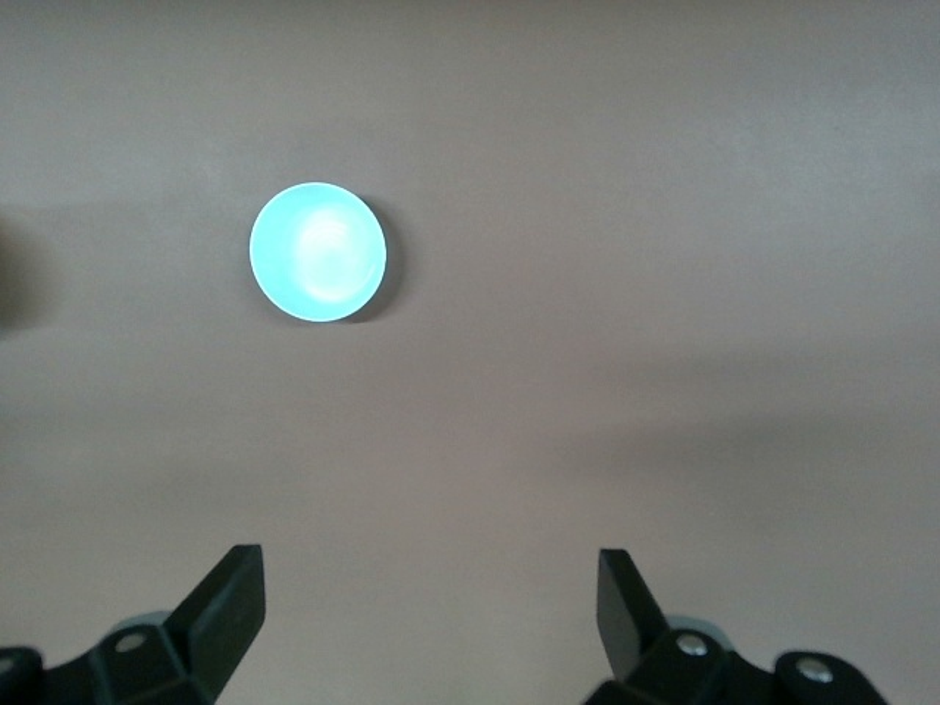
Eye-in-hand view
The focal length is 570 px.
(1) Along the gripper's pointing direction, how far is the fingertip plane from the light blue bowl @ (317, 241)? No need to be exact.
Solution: 39 cm.
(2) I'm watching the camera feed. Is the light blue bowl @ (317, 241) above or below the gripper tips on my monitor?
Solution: Above.
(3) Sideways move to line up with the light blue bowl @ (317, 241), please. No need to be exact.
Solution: 13 cm to the left.
